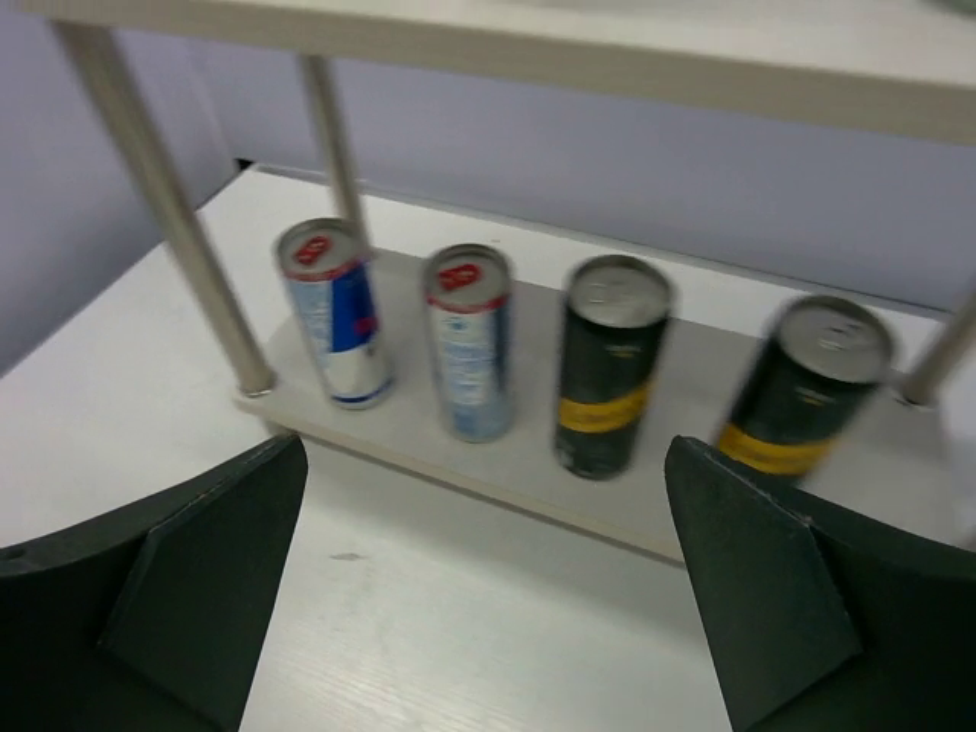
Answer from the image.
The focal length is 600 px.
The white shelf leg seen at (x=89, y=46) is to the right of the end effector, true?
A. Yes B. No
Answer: B.
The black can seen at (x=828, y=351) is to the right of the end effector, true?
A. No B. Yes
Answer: B.
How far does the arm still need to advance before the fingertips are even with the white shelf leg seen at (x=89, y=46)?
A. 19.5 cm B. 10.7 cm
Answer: A.
